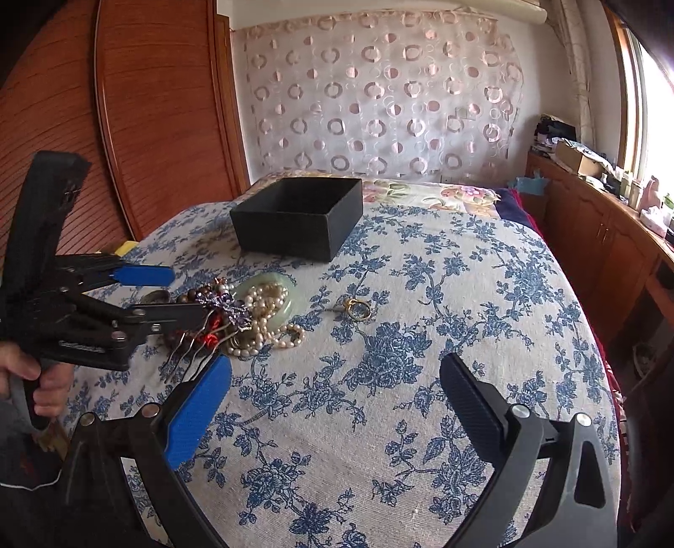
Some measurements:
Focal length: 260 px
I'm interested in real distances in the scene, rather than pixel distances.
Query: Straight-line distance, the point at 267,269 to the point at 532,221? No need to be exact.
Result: 122 centimetres
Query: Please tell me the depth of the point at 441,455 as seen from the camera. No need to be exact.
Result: 12 centimetres
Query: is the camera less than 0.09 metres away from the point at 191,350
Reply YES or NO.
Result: NO
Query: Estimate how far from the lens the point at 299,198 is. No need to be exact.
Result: 38 centimetres
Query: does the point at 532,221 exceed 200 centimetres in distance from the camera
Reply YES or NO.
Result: NO
